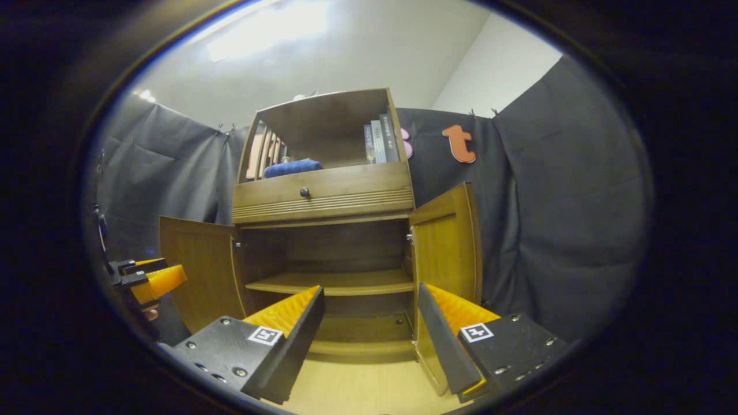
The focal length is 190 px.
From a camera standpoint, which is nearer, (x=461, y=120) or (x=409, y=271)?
(x=409, y=271)

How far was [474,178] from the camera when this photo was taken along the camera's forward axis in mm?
848

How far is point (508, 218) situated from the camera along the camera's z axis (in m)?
0.781

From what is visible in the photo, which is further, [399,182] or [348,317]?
[348,317]

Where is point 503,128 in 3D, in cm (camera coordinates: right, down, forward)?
(84.8, -60.4, 82.3)

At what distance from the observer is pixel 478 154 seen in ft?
2.894

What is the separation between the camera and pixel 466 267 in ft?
0.653

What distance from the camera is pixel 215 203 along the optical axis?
27.43 inches

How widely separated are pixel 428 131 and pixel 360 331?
1212 mm

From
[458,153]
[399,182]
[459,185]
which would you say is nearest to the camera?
[459,185]

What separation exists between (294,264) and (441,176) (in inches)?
33.99

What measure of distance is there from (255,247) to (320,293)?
55.1 cm

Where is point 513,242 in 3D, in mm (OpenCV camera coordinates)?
(759, 185, 747)

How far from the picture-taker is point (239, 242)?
463 mm

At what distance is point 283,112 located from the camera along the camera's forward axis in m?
0.635

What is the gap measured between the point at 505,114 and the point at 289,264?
1.587m

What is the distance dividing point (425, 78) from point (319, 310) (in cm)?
237.8

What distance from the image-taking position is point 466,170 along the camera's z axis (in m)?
0.864

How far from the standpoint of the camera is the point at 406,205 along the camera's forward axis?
445mm

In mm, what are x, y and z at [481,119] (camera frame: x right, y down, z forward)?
(761, -720, 933)

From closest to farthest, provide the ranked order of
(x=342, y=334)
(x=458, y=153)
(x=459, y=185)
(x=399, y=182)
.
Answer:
(x=459, y=185) → (x=399, y=182) → (x=342, y=334) → (x=458, y=153)

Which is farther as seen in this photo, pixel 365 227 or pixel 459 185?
pixel 365 227

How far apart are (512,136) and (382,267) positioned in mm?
1120
